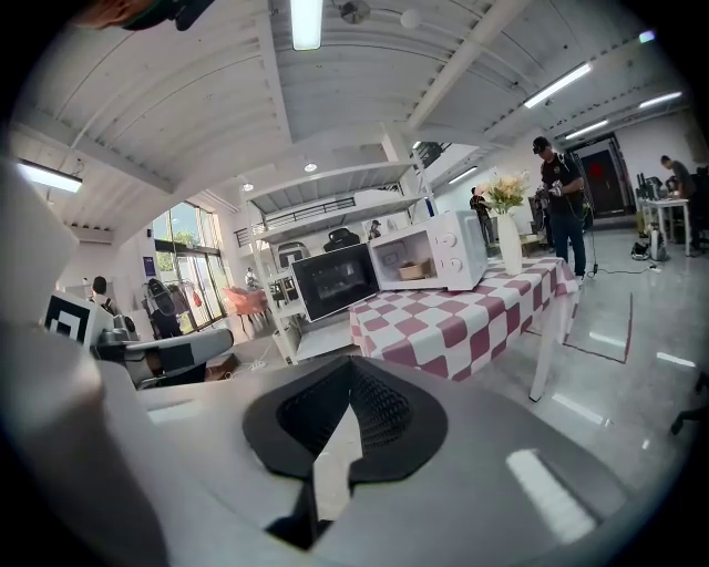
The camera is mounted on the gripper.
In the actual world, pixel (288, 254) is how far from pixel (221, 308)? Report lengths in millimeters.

About 5326 mm.

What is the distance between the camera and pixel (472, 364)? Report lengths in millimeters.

About 352 mm.

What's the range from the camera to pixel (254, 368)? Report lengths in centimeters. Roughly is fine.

About 178 cm.

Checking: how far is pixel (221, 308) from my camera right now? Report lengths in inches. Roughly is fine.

About 193 in.

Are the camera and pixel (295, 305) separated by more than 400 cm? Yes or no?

No.

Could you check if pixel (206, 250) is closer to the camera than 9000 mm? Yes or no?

Yes.

